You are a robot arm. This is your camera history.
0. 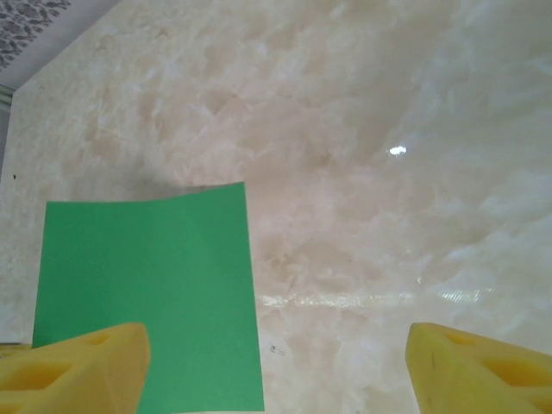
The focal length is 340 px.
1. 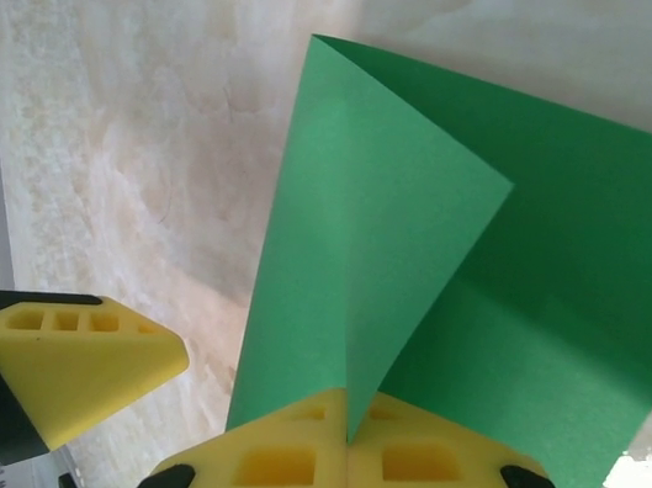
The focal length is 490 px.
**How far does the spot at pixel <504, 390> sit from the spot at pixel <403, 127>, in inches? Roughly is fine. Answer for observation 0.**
8 inches

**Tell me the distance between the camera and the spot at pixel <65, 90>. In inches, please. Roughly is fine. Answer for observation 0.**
22 inches

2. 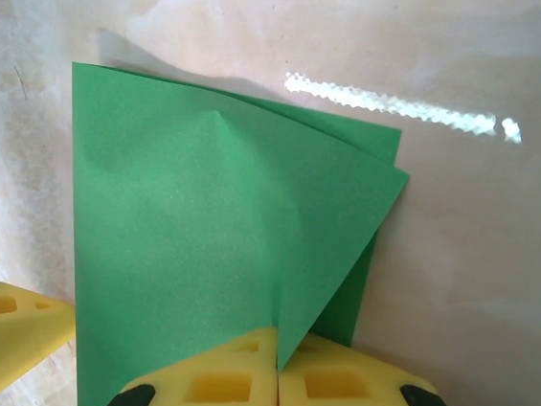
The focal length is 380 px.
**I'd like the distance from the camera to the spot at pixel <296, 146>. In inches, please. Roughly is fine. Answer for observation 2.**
3 inches

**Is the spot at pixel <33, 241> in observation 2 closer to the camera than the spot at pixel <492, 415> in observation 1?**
no

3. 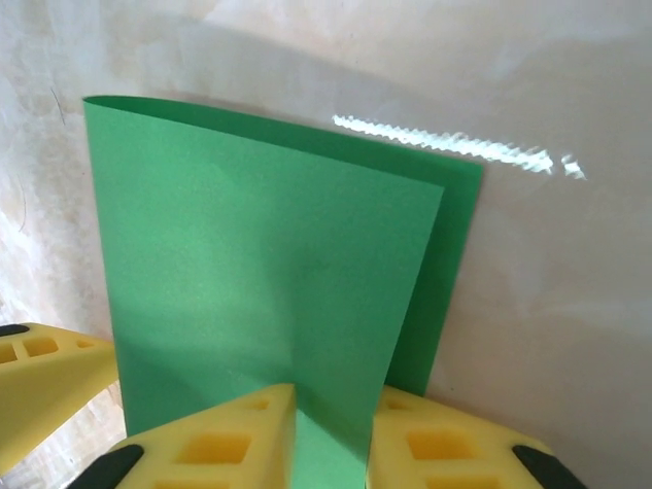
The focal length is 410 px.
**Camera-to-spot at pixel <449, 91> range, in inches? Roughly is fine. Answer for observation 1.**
4 inches

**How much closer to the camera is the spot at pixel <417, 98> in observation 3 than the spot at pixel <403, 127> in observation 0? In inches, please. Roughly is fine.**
7 inches

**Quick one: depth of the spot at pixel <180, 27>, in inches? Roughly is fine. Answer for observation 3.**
4 inches

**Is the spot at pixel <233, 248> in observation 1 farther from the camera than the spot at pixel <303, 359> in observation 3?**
yes

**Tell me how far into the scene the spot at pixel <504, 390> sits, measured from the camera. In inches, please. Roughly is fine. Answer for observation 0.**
2 inches

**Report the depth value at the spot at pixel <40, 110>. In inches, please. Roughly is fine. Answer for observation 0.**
24 inches

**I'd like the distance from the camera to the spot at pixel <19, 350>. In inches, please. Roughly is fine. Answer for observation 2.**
6 inches

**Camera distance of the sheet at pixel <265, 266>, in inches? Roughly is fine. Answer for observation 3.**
3 inches

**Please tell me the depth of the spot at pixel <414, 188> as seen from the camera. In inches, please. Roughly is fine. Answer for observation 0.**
9 inches

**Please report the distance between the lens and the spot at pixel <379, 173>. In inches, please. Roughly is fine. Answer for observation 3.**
3 inches

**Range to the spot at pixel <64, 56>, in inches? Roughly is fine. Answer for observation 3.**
5 inches

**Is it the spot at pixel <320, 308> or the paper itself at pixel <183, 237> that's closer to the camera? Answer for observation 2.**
the spot at pixel <320, 308>

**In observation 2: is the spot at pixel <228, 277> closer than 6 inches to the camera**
yes

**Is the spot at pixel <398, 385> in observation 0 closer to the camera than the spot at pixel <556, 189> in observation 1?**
no

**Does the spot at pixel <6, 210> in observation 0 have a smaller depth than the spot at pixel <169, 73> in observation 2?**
no

